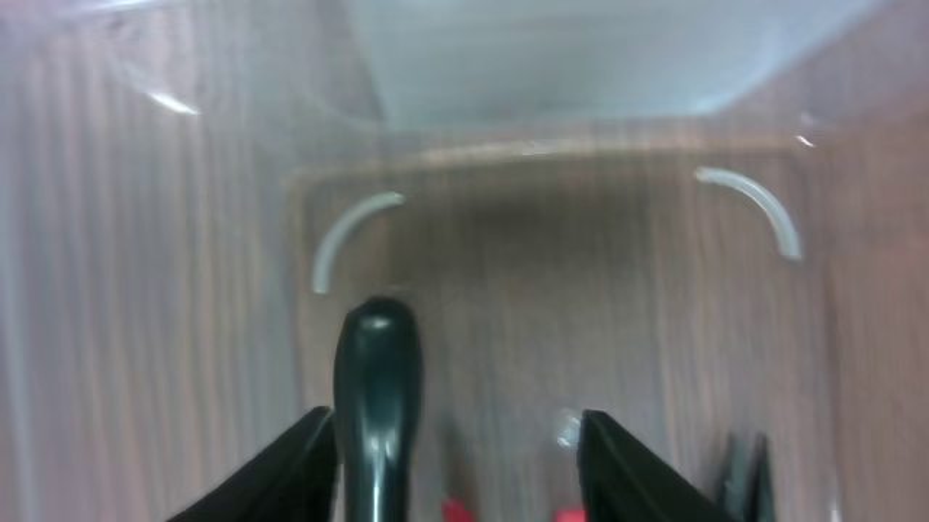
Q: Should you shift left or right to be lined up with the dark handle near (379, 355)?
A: left
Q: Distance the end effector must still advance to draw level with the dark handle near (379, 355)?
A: approximately 33 millimeters
